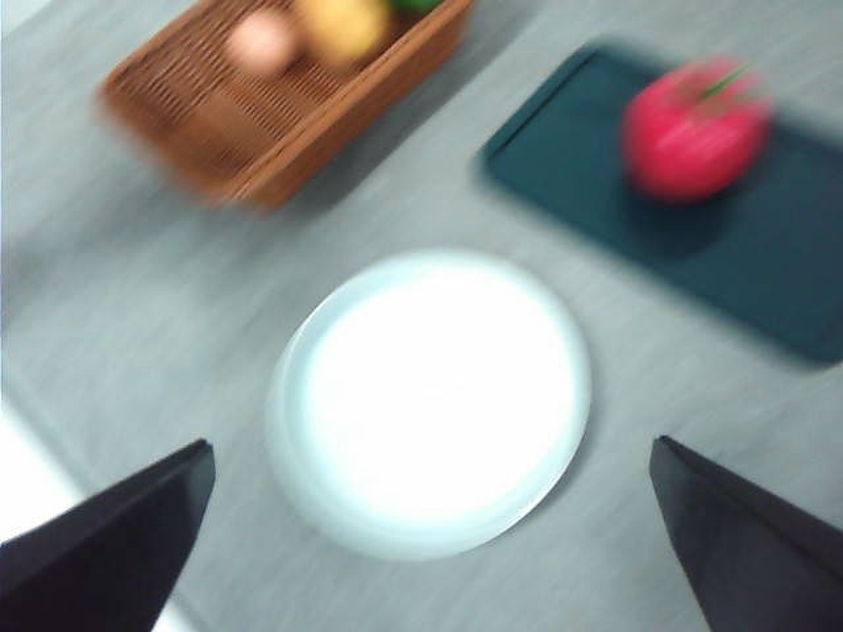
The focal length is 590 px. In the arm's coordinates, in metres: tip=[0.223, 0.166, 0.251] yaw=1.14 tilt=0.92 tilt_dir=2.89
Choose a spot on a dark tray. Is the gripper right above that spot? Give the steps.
Dark tray: at (756, 250)
Where the gripper would land: (525, 583)
Error right in the image ≈ 0.155 m
Error up in the image ≈ 0.184 m
Image right, in the arm's axes = (cos(yaw), sin(yaw)) = (cos(1.14), sin(1.14)) = (0.418, 0.909)
Image up, in the arm's axes = (-sin(yaw), cos(yaw)) = (-0.909, 0.418)
Move = error right × image right + error up × image up = 0.155 × (0.418, 0.909) + 0.184 × (-0.909, 0.418) = (-0.102, 0.218) m
Goal = tip + move = (0.223, 0.166) + (-0.102, 0.218) = (0.121, 0.384) m
Distance to move = √((-0.102)² + 0.218²) = 0.241 m
Lined up (within 0.02 m)? 0.241 ≥ 0.02, so no
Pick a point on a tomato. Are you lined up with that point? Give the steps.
Tomato: at (698, 124)
Where the gripper would land: (525, 583)
Error right in the image ≈ 0.122 m
Error up in the image ≈ 0.231 m
Image right, in the arm's axes = (cos(yaw), sin(yaw)) = (cos(1.14), sin(1.14)) = (0.418, 0.909)
Image up, in the arm's axes = (-sin(yaw), cos(yaw)) = (-0.909, 0.418)
Move = error right × image right + error up × image up = 0.122 × (0.418, 0.909) + 0.231 × (-0.909, 0.418) = (-0.159, 0.207) m
Goal = tip + move = (0.223, 0.166) + (-0.159, 0.207) = (0.064, 0.373) m
Distance to move = √((-0.159)² + 0.207²) = 0.261 m
Lined up (within 0.02 m)? 0.261 ≥ 0.02, so no
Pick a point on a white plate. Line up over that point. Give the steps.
White plate: at (431, 389)
Where the gripper would land: (525, 583)
Error right in the image ≈ -0.049 m
Error up in the image ≈ 0.109 m
Image right, in the arm's axes = (cos(yaw), sin(yaw)) = (cos(1.14), sin(1.14)) = (0.418, 0.909)
Image up, in the arm's axes = (-sin(yaw), cos(yaw)) = (-0.909, 0.418)
Move = error right × image right + error up × image up = -0.049 × (0.418, 0.909) + 0.109 × (-0.909, 0.418) = (-0.120, 0.001) m
Goal = tip + move = (0.223, 0.166) + (-0.120, 0.001) = (0.103, 0.167) m
Distance to move = √((-0.120)² + 0.001²) = 0.120 m
Already lined up (within 0.02 m)? 0.120 ≥ 0.02, so no
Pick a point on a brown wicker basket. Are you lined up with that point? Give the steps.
Brown wicker basket: at (241, 137)
Where the gripper would land: (525, 583)
Error right in the image ≈ -0.202 m
Error up in the image ≈ 0.333 m
Image right, in the arm's axes = (cos(yaw), sin(yaw)) = (cos(1.14), sin(1.14)) = (0.418, 0.909)
Image up, in the arm's axes = (-sin(yaw), cos(yaw)) = (-0.909, 0.418)
Move = error right × image right + error up × image up = -0.202 × (0.418, 0.909) + 0.333 × (-0.909, 0.418) = (-0.387, -0.044) m
Goal = tip + move = (0.223, 0.166) + (-0.387, -0.044) = (-0.164, 0.122) m
Distance to move = √((-0.387)² + (-0.044)²) = 0.389 m
Lined up (within 0.02 m)? 0.389 ≥ 0.02, so no
